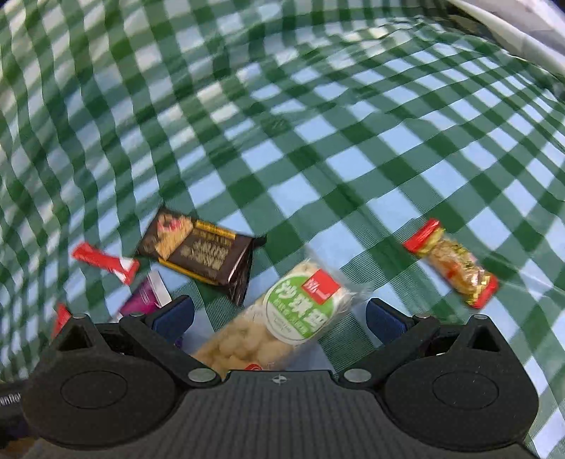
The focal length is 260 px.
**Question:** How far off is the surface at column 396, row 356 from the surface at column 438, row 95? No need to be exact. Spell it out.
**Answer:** Thirty centimetres.

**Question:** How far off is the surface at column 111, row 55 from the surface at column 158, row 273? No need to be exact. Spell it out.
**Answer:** Twenty-eight centimetres.

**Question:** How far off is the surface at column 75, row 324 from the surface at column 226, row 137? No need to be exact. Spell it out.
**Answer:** Twenty-four centimetres.

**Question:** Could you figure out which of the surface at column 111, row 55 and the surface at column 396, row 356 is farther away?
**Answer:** The surface at column 111, row 55.

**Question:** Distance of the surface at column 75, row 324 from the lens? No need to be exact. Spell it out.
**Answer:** Seven centimetres.

